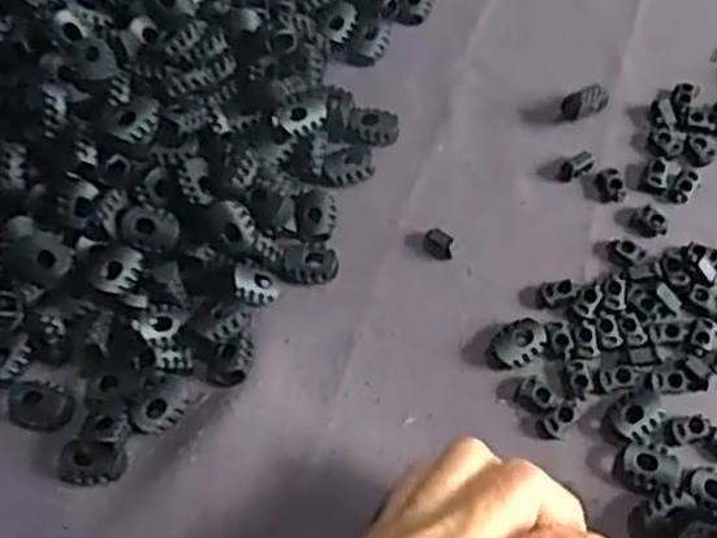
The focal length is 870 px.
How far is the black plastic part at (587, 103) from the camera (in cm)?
39.1
